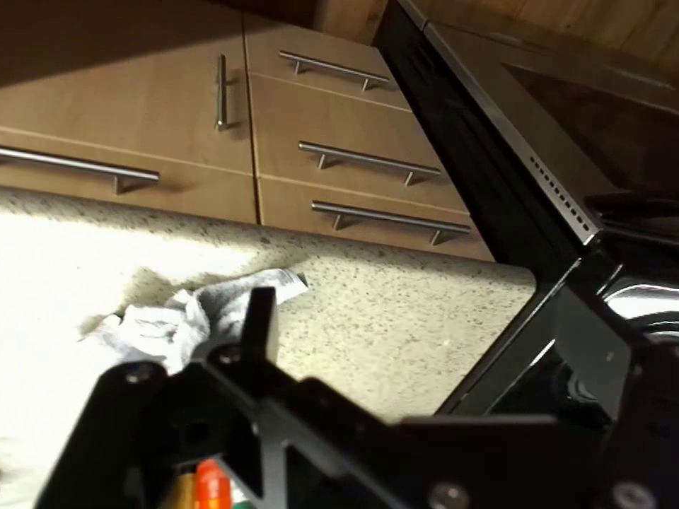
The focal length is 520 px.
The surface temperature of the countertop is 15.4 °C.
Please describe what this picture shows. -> The picture shows a kitchen viewed at an unusual angle, with a crumpled cloth on a speckled countertop, wooden cabinets with metal handles, a black and silver stove, and dark gripper parts in the foreground.
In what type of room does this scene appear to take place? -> A kitchen.
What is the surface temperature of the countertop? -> The surface temperature of the countertop is 15.4 °C.
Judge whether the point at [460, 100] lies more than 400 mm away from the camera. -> Yes.
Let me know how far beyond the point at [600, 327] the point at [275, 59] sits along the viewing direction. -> Approx. 771 mm.
